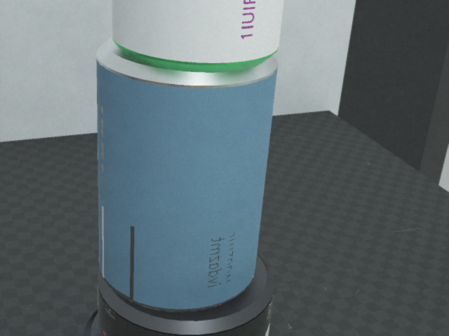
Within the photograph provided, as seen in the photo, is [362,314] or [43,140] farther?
[43,140]

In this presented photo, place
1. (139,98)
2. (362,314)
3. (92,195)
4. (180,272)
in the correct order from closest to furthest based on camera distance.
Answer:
(139,98) < (180,272) < (362,314) < (92,195)

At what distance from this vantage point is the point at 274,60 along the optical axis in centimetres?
27.1

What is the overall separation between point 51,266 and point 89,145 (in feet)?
0.623

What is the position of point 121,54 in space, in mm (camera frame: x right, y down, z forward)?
(-39, -43, 254)

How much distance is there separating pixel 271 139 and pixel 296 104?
0.268 feet

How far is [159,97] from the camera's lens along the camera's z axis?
24.3cm

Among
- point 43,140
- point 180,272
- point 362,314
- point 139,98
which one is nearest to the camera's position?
point 139,98

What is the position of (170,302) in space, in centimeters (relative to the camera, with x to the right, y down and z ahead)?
(-2.3, 5.7, 28.3)

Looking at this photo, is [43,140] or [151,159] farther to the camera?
[43,140]

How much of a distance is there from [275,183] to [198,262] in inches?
11.57

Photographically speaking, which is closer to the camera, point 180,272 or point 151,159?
point 151,159

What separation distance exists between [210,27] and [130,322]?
0.443 feet

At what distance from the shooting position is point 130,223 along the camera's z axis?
27.2cm

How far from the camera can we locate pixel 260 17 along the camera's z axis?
238 mm

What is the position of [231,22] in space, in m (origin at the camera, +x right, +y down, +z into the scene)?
(0.002, -0.051, 0.232)

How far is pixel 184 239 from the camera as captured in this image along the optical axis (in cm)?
26.9

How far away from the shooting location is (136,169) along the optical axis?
260 millimetres

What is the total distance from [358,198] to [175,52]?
1.136ft

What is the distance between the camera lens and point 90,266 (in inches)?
17.17

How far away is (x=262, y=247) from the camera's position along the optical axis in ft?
1.548

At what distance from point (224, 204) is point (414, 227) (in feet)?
0.944

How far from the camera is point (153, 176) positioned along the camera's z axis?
0.846 feet
